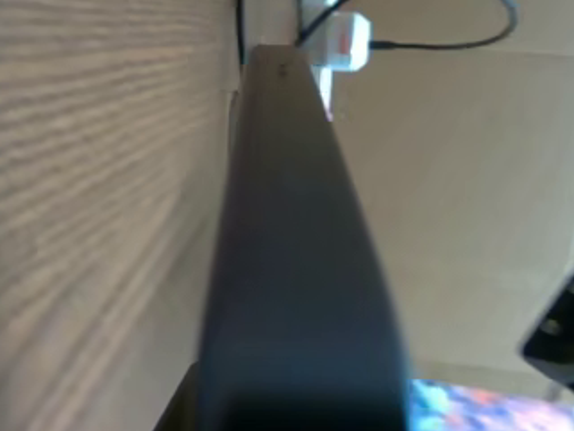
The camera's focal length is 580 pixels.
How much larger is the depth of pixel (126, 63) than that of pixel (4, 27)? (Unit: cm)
About 5.7 cm.
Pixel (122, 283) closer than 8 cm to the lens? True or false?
False.
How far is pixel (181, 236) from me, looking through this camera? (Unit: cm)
About 23.7 cm.
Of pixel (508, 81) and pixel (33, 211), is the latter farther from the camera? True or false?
False.
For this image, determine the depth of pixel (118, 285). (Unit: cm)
About 17.7 cm.
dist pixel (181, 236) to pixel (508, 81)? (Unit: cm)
About 82.0 cm.
